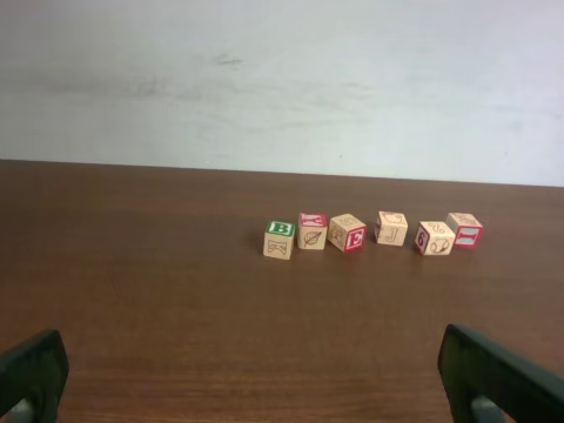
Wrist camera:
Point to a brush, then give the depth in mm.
This photo doesn't show any brush.
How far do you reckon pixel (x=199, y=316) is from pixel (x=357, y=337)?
141 mm
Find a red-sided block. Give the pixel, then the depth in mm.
(x=465, y=230), 466 mm
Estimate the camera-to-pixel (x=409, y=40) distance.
544 mm
